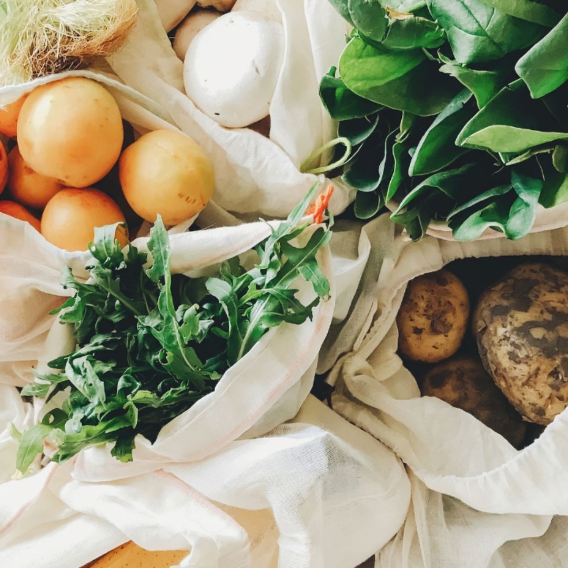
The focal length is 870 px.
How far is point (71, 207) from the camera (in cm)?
50.2
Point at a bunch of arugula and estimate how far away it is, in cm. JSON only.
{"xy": [162, 335], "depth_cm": 44.7}
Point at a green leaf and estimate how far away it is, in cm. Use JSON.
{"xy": [396, 78], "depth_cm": 47.2}
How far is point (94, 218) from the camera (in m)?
0.504
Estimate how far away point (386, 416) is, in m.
0.547
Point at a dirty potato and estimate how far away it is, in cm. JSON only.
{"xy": [474, 396], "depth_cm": 56.7}
